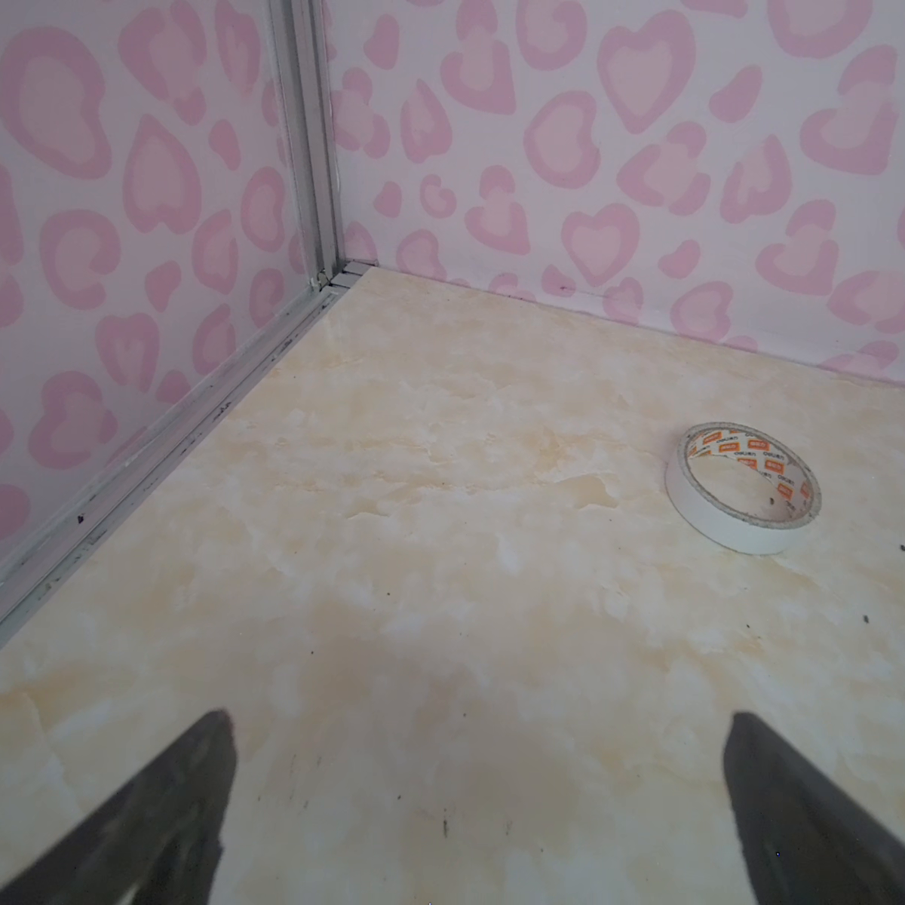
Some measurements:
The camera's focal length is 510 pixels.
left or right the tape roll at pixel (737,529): Right.
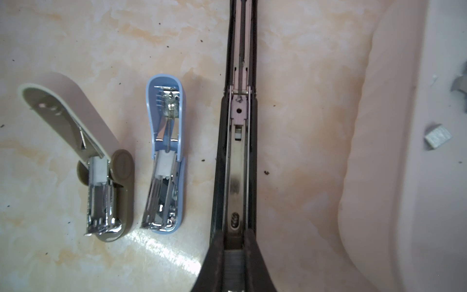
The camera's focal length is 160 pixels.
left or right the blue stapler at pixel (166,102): Left.
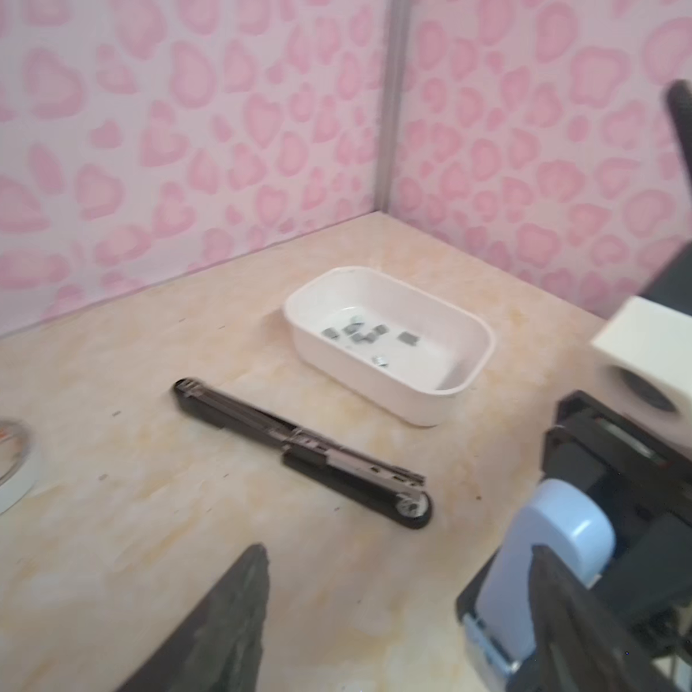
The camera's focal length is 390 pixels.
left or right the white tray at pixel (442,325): Right.
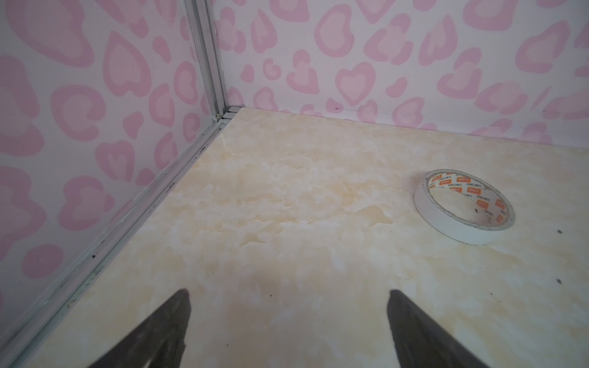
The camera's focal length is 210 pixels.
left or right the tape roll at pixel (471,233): Right.
